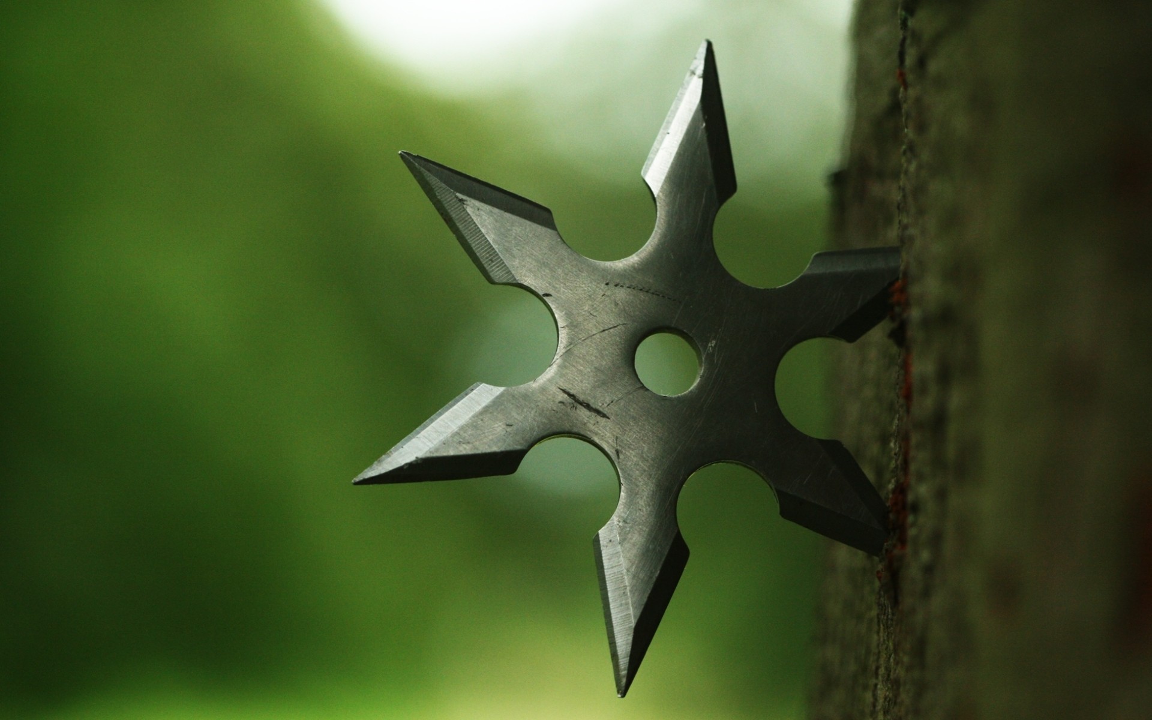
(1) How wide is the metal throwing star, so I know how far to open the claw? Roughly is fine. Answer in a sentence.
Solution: I'd estimate 0.10 m.
